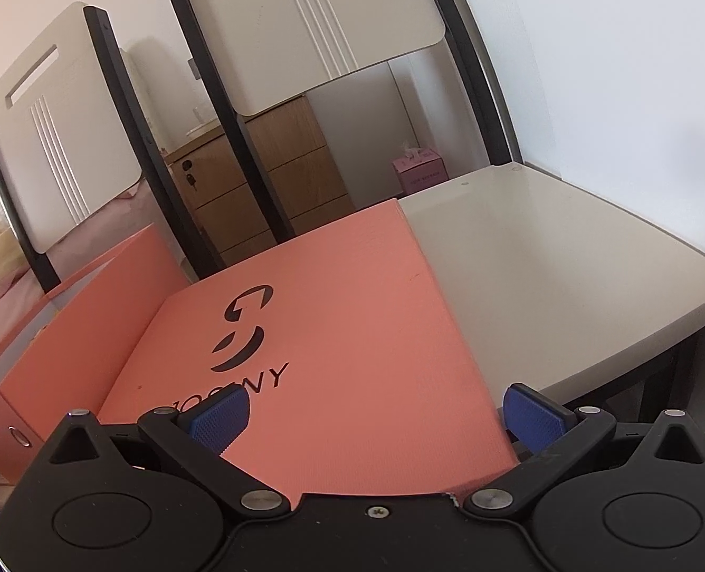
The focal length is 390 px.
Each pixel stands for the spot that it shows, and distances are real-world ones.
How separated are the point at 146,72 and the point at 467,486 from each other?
5.057ft

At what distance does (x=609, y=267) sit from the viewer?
0.747 ft

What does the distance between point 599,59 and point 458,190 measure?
24.6 centimetres

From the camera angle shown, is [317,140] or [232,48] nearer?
[232,48]

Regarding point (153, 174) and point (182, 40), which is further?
point (182, 40)

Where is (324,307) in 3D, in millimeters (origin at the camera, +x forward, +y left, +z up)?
(272, 20, -15)

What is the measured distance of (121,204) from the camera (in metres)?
0.850

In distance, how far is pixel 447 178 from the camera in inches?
42.95

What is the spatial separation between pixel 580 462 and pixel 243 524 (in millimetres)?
63

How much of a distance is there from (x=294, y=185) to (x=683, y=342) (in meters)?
0.937

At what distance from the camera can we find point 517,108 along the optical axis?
0.414 metres

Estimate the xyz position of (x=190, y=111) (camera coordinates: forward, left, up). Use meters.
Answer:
(1.222, 0.588, 0.620)

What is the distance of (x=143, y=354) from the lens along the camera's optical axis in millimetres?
339

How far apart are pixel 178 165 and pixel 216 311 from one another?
2.367ft

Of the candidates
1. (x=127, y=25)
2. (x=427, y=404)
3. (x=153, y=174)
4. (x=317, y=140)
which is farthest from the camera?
(x=127, y=25)

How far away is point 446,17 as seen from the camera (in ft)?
1.314

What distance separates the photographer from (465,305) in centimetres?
26.4

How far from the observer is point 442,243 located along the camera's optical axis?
0.355 metres

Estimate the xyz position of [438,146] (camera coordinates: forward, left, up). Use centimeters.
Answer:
(104.6, -23.8, 39.5)

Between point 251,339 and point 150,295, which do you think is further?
point 150,295

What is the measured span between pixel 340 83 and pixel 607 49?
1.175m

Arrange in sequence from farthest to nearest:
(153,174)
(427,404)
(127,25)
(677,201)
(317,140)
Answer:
(127,25) > (317,140) > (153,174) > (677,201) > (427,404)

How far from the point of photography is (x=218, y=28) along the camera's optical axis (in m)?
0.409
